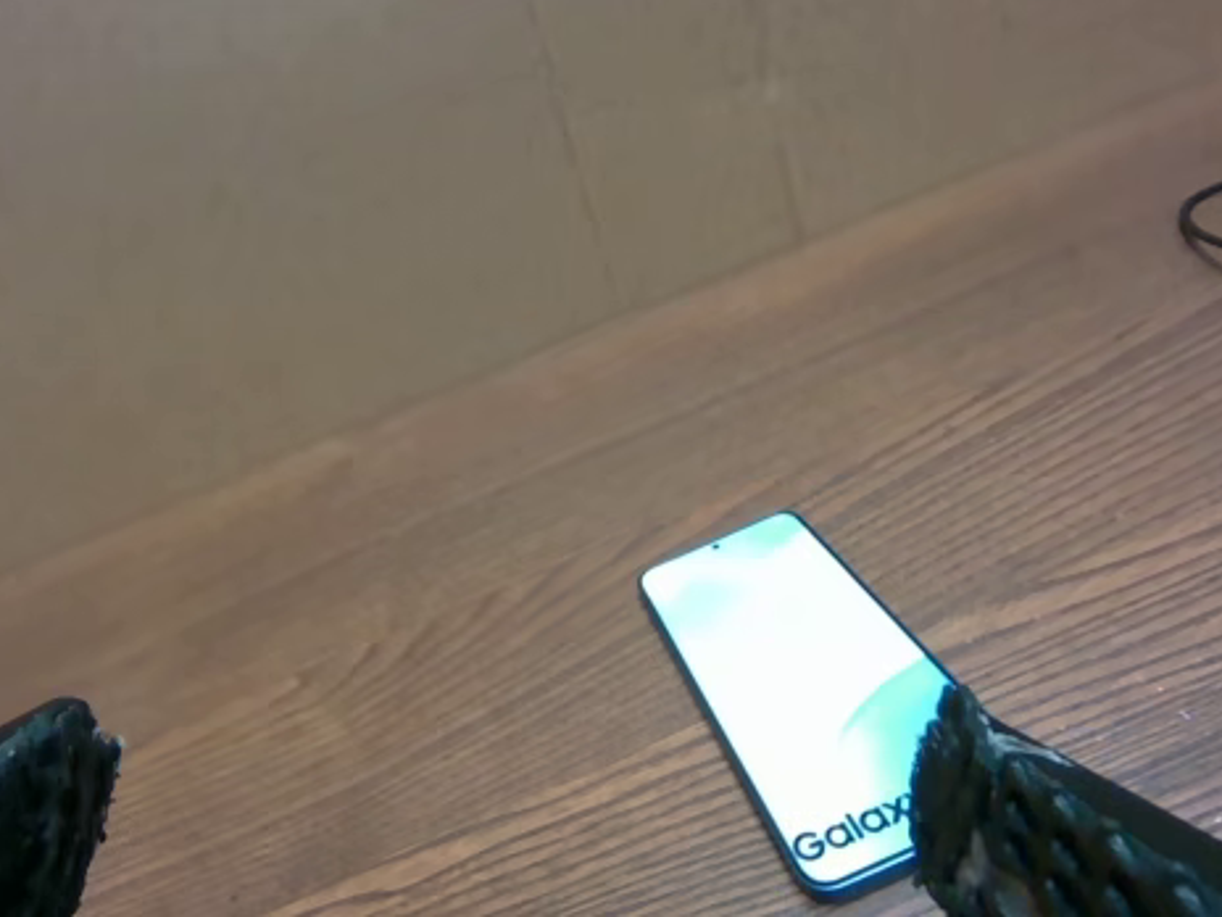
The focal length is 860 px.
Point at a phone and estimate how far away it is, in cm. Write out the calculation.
Position in the image: (817, 678)
Opposite edges: (727, 748), (917, 645)
Size in pixels = √((917 - 727)² + (748 - 645)²) = 216 px
True size ≈ 7.4 cm
Distance from the camera = focal length · true size / size in pixels = 860 · 7.4 / 216 = 29.5 cm
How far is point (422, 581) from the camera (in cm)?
43.9
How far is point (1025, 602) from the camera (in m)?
0.30
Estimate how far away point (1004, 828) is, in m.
0.08
